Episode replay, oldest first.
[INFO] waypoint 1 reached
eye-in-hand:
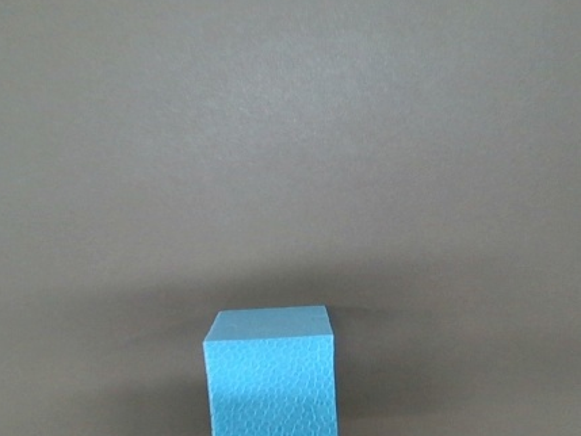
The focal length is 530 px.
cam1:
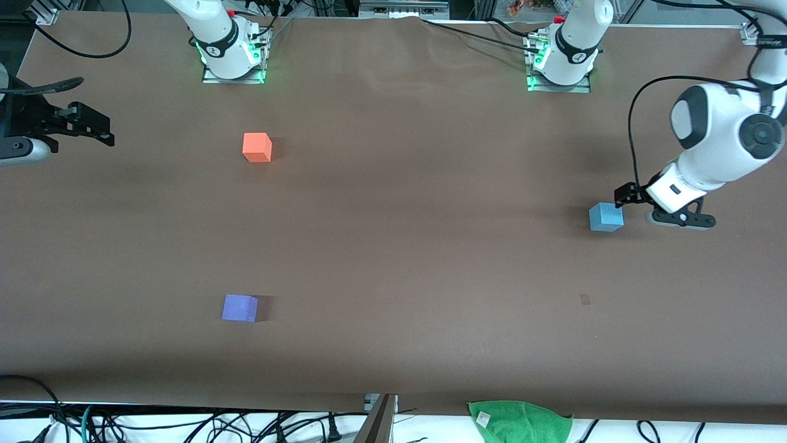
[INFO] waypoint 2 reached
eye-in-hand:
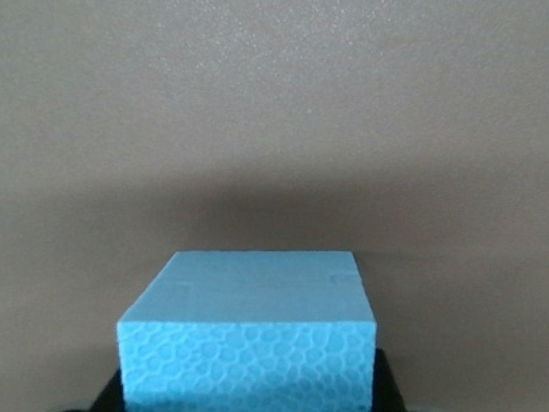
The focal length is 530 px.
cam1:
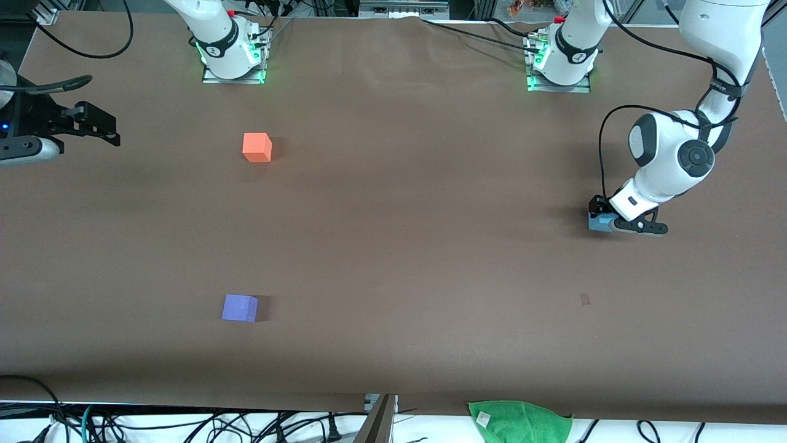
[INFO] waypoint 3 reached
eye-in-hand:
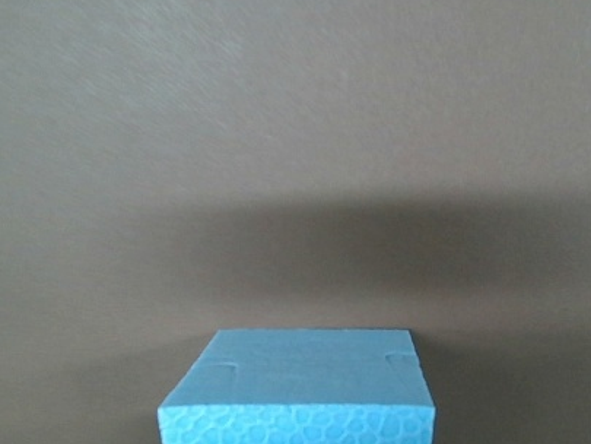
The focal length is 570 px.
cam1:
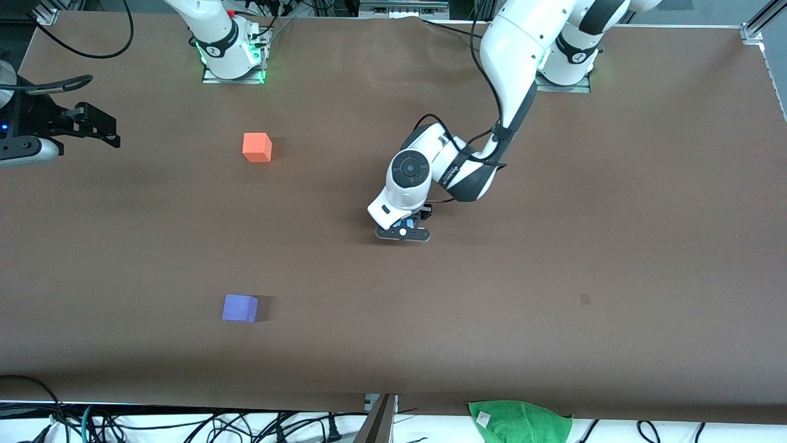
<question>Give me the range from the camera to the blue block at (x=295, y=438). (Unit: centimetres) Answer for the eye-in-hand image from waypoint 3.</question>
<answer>12.4 centimetres</answer>
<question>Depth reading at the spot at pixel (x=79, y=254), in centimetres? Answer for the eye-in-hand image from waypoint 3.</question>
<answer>17.4 centimetres</answer>
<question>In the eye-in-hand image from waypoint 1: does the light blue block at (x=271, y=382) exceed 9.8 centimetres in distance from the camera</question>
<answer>yes</answer>
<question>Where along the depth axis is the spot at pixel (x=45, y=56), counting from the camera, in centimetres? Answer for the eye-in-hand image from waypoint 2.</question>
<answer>15.7 centimetres</answer>
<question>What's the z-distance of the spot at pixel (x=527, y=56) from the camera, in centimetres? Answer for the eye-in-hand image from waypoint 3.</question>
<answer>16.0 centimetres</answer>
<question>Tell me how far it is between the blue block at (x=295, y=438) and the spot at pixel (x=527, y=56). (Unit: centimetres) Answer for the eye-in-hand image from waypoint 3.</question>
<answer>12.3 centimetres</answer>
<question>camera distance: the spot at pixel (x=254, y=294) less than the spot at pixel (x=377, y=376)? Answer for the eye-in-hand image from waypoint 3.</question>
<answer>no</answer>
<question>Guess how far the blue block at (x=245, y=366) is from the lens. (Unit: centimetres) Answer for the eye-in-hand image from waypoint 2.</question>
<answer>12.5 centimetres</answer>
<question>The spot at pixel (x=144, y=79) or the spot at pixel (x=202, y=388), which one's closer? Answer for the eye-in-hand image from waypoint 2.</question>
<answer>the spot at pixel (x=202, y=388)</answer>
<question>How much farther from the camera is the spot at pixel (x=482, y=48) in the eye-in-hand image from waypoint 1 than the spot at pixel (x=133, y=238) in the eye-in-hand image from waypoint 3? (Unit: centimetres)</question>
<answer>10.4 centimetres</answer>
